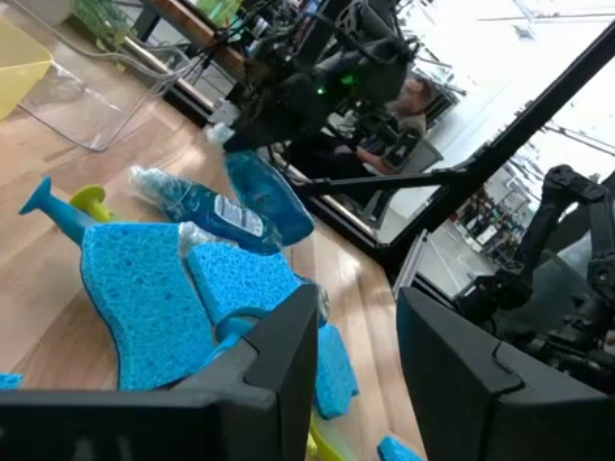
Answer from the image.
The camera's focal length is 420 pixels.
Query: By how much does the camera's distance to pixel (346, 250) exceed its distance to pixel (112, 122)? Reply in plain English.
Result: In this image, pixel (346, 250) is behind pixel (112, 122) by roughly 25.1cm.
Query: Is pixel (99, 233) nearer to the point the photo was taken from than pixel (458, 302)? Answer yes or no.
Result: yes
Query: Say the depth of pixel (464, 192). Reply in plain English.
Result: The depth of pixel (464, 192) is 79.3cm.
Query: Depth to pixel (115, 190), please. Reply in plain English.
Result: Seen from the camera, pixel (115, 190) lies at a depth of 45.0cm.
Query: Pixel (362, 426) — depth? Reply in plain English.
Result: In this image, the depth of pixel (362, 426) is roughly 40.8cm.
